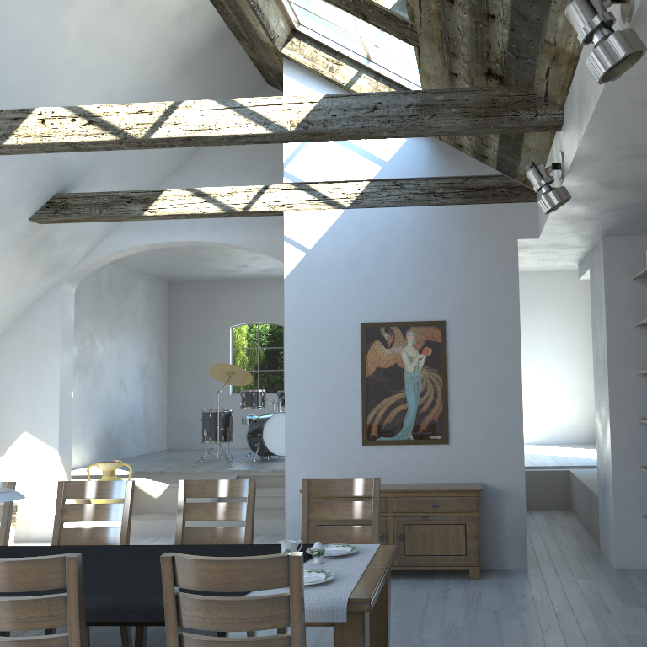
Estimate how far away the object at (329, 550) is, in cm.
359.2
